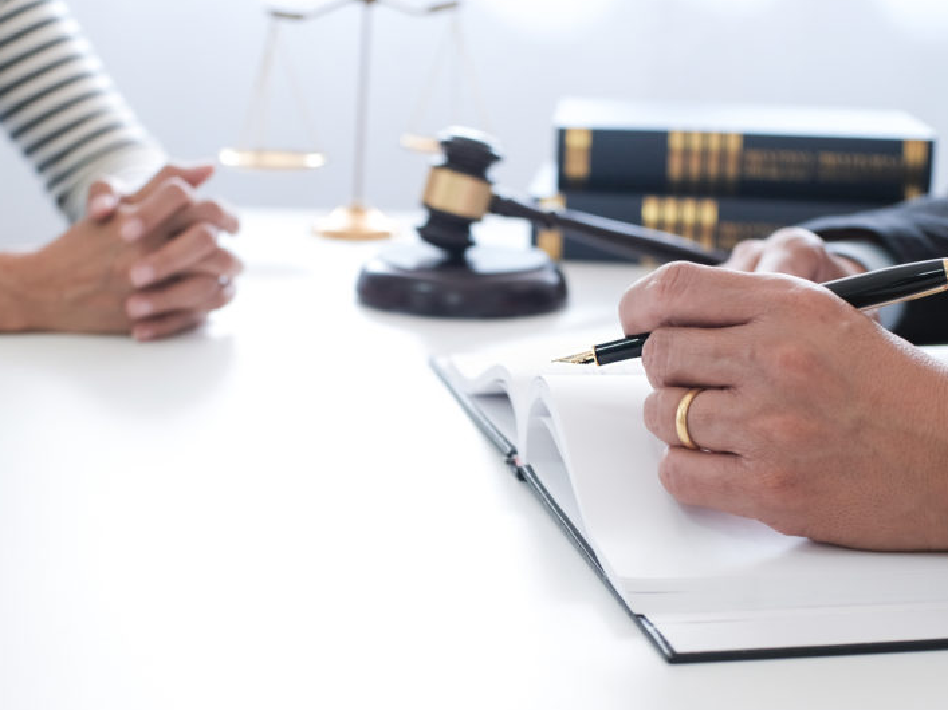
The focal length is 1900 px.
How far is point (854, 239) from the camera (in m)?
0.937
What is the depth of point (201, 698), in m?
0.597
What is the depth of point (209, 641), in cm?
62.5
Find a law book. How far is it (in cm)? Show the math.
Pixel: (743, 149)
Endpoints: (555, 144), (929, 160)
Apparent size = √((929 - 555)² + (160 - 144)²) = 374 px
Physical size ≈ 21.1 cm
Distance from the camera = focal length × physical size / apparent size = 1900 × 21.1 / 374 = 107.2 cm
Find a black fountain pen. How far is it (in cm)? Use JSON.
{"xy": [845, 291], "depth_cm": 68.9}
